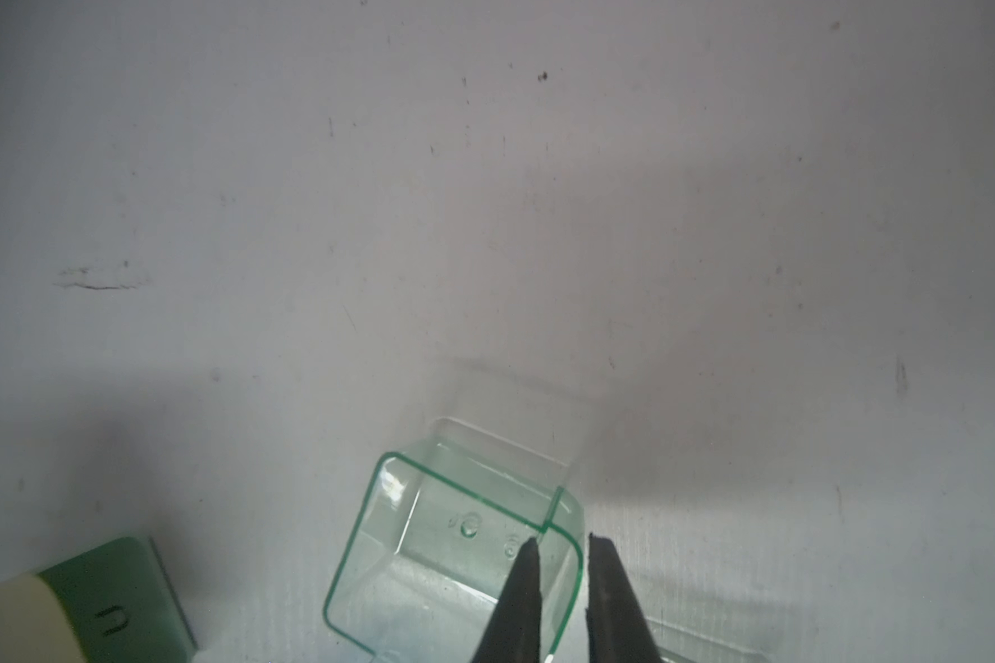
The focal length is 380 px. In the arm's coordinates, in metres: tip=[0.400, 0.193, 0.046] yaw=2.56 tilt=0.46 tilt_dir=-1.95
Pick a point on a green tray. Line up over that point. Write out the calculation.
Green tray: pixel (444, 544)
Going straight down, the gripper lands at: (561, 497)
Error right in the image ≈ -0.041 m
Error up in the image ≈ -0.017 m
Image right, in the arm's axes = (cos(yaw), sin(yaw)) = (cos(2.56), sin(2.56)) = (-0.836, 0.549)
Image up, in the arm's axes = (-sin(yaw), cos(yaw)) = (-0.549, -0.836)
Move = error right · image right + error up · image up = -0.041 · (-0.836, 0.549) + (-0.017) · (-0.549, -0.836) = (0.044, -0.008) m
Target = tip + move = (0.400, 0.193) + (0.044, -0.008) = (0.444, 0.185) m
Length of the move = √(0.044² + (-0.008)²) = 0.045 m
Lined up to begin with (within 0.02 m)? 0.045 ≥ 0.02, so no
